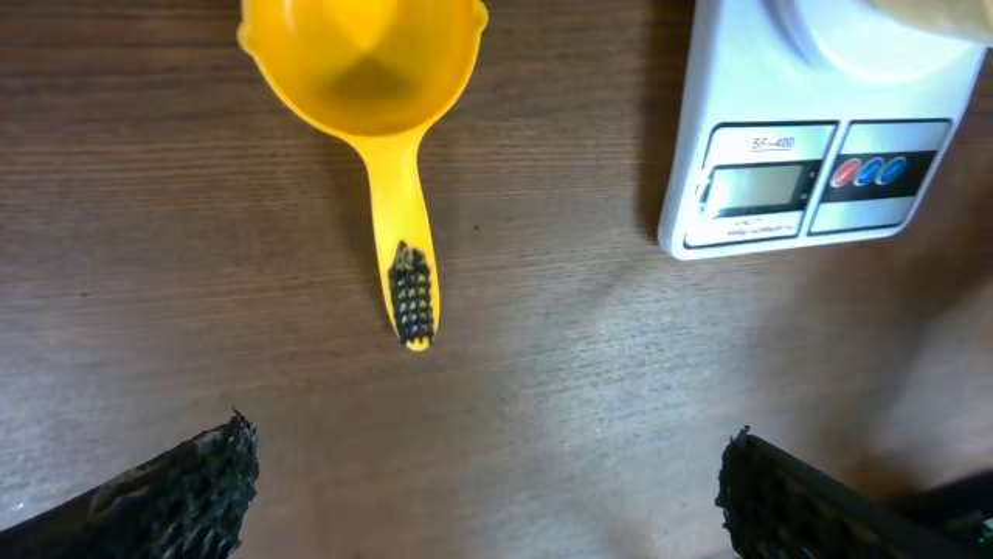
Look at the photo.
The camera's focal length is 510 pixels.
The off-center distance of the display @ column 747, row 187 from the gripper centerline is 11.0 cm to the right.
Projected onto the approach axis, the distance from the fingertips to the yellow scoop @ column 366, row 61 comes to 11.3 cm.
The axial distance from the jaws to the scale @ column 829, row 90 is 15.2 cm.
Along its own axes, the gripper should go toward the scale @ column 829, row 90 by 14.0 cm to the right and 5.1 cm up.
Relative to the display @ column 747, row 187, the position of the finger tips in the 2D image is lower.
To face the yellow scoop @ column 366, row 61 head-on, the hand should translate 4.3 cm to the left and 6.4 cm up.
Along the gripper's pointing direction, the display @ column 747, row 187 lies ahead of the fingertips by 14.4 cm.
